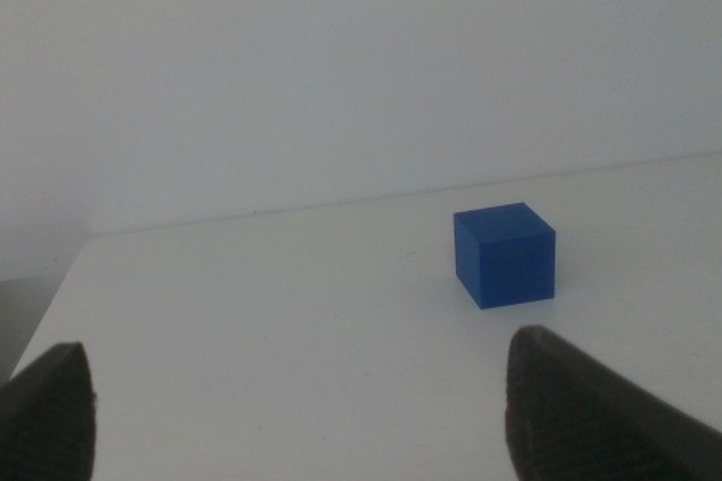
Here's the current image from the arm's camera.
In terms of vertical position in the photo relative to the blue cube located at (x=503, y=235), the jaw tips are further down.
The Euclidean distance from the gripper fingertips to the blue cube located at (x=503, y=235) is 13.2 inches.
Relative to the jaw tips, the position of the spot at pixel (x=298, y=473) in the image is lower.
